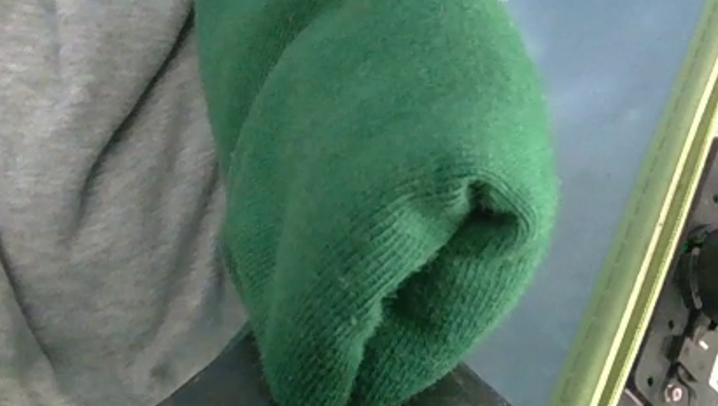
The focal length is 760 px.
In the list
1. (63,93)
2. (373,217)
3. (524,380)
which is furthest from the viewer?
(524,380)

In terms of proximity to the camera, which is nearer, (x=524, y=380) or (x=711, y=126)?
(x=524, y=380)

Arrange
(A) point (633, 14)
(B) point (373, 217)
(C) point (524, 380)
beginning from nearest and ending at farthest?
(B) point (373, 217) < (C) point (524, 380) < (A) point (633, 14)

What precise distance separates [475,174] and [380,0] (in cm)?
3.3

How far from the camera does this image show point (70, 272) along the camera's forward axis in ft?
0.712

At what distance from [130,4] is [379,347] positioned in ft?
0.575

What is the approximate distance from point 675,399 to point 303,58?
436 mm

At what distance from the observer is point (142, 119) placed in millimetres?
228

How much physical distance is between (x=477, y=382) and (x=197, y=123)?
0.558 feet

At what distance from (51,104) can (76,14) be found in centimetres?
2.7

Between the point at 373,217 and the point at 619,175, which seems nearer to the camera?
the point at 373,217

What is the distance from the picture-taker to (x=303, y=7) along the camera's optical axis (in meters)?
0.107

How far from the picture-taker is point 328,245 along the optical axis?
0.076 metres

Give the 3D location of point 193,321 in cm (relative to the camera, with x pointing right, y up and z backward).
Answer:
(-5.2, -3.7, -24.0)

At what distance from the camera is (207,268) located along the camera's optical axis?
24.0cm

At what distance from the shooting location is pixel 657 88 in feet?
1.078

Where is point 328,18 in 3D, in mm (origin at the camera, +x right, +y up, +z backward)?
(-4, 25, -101)

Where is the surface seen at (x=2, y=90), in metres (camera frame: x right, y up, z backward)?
(-0.102, 0.032, -0.215)

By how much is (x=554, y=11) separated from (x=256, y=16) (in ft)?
1.019

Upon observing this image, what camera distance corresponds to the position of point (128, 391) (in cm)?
23.2

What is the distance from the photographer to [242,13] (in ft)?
0.390

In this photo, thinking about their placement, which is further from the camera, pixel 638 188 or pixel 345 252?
pixel 638 188

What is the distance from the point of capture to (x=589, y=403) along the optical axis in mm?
250
